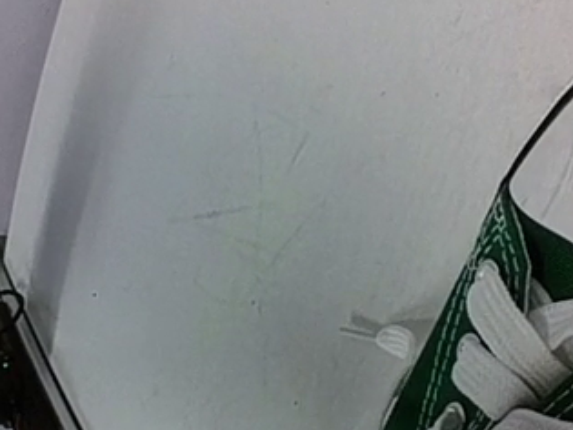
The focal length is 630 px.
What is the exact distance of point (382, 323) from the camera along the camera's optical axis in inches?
8.65

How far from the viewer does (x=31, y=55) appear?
1.851 feet

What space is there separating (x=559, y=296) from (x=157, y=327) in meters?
0.26

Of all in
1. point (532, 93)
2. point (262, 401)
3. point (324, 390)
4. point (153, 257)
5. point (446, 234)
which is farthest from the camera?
point (153, 257)

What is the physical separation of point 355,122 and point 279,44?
67mm

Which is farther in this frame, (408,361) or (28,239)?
(28,239)

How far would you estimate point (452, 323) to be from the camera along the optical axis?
5.95 inches

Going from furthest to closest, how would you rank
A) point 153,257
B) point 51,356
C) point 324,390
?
point 51,356 → point 153,257 → point 324,390

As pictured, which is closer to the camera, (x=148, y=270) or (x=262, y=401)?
(x=262, y=401)

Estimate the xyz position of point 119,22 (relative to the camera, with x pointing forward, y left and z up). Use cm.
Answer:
(42.7, 11.9, 13.9)

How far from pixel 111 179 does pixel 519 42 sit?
0.30 metres

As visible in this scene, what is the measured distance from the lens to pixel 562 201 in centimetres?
12.7

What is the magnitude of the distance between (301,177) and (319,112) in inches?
1.11

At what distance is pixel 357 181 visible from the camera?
0.24 m

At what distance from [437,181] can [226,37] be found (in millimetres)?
158

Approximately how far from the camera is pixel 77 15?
0.50 meters

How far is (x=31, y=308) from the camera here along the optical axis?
0.54 meters

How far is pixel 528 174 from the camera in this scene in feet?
0.45

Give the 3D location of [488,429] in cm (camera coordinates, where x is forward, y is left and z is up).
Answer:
(12.9, -4.5, -4.7)

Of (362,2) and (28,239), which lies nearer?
(362,2)

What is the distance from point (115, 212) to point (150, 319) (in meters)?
0.09

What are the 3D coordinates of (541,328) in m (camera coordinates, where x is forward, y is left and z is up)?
(0.126, -0.055, -0.024)

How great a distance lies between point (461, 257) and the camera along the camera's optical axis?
19.7cm
